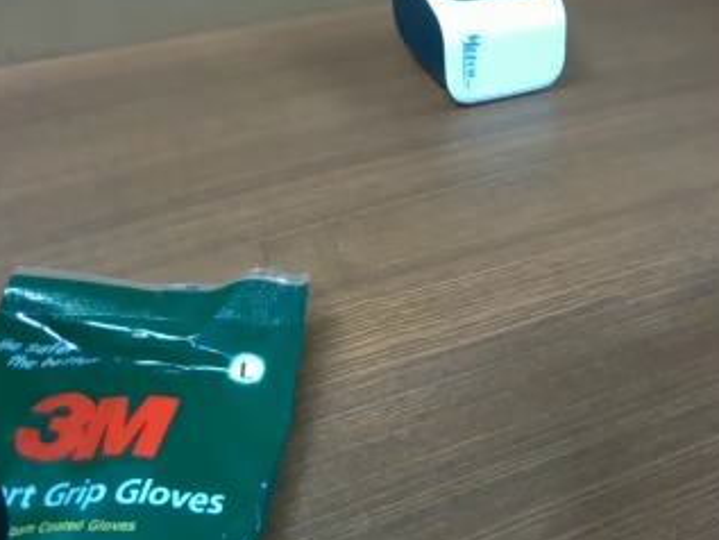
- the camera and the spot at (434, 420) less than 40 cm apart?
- Yes
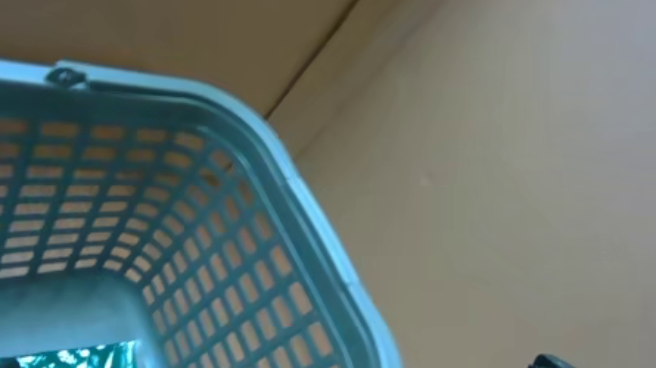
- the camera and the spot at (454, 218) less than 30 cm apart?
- No
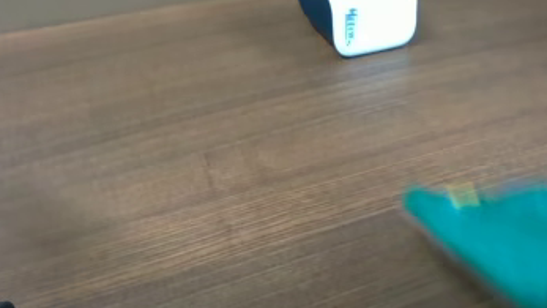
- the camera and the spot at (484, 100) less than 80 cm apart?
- Yes
